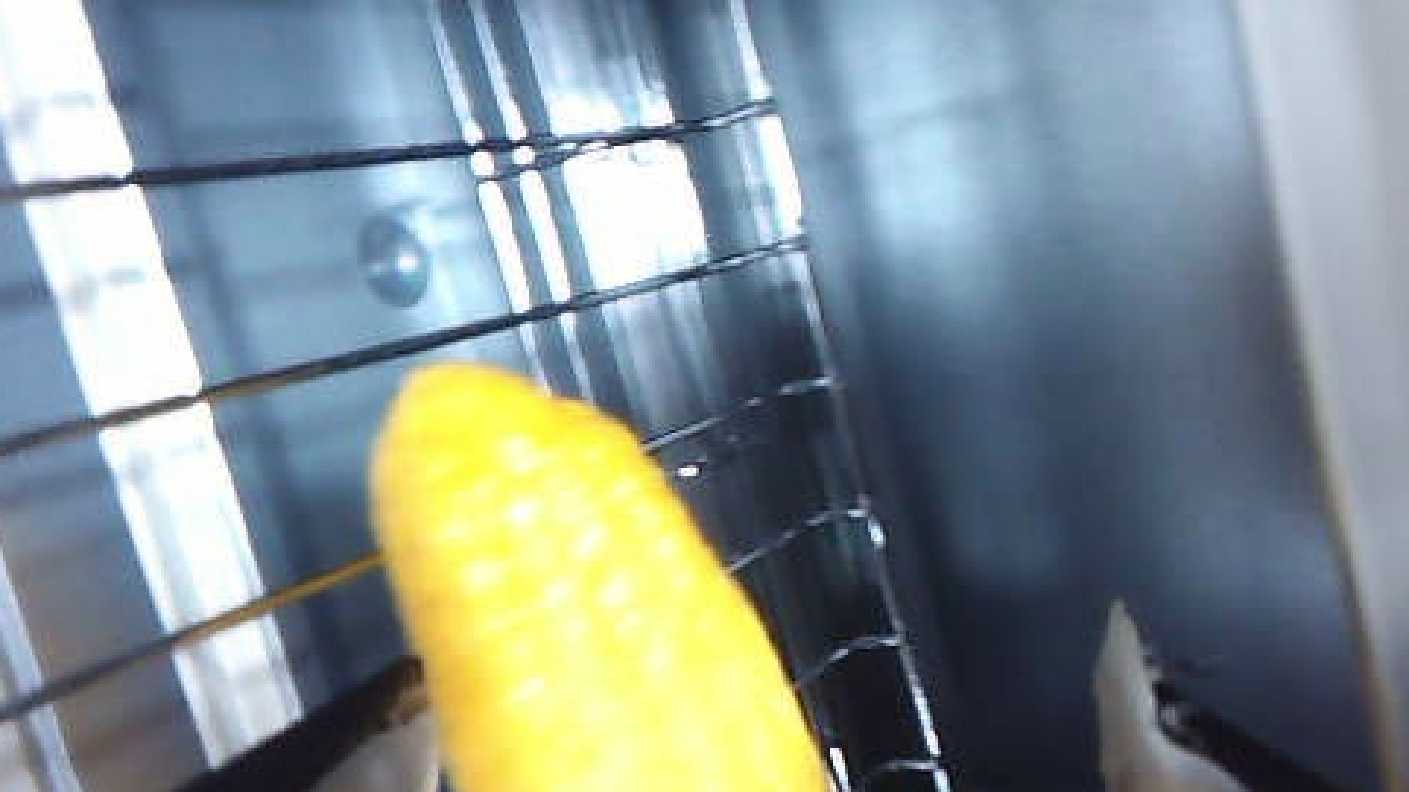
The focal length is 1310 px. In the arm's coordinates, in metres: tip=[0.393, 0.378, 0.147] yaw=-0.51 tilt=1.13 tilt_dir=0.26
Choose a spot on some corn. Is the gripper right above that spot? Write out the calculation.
Corn: pixel (627, 749)
Spot straight below the gripper: (718, 698)
Gap right in the image: about -0.007 m
Gap up in the image: about -0.006 m
Image right, in the arm's axes = (cos(yaw), sin(yaw)) = (cos(-0.51), sin(-0.51)) = (0.873, -0.488)
Image up, in the arm's axes = (-sin(yaw), cos(yaw)) = (0.488, 0.873)
Move = gap right * image right + gap up * image up = -0.007 * (0.873, -0.488) + (-0.006) * (0.488, 0.873) = (-0.009, -0.002) m
New position = tip + move = (0.393, 0.378) + (-0.009, -0.002) = (0.384, 0.376) m
Length of the move = sqrt((-0.009)^2 + (-0.002)^2) = 0.009 m
Lined up (within 0.02 m)? 0.009 < 0.02, so yes
